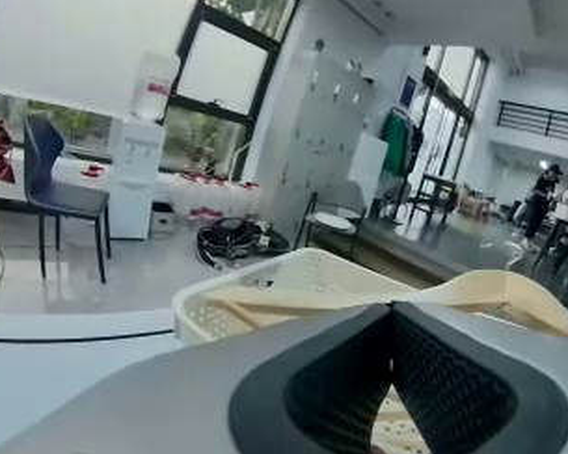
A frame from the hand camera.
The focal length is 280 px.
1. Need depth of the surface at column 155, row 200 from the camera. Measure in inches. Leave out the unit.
92.2
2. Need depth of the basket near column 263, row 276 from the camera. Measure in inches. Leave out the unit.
14.2
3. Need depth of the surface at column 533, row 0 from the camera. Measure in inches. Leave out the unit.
46.7
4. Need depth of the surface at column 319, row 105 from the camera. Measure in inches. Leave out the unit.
97.1
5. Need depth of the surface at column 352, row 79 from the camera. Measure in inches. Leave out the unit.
99.4
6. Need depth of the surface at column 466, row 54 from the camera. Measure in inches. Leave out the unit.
135.7
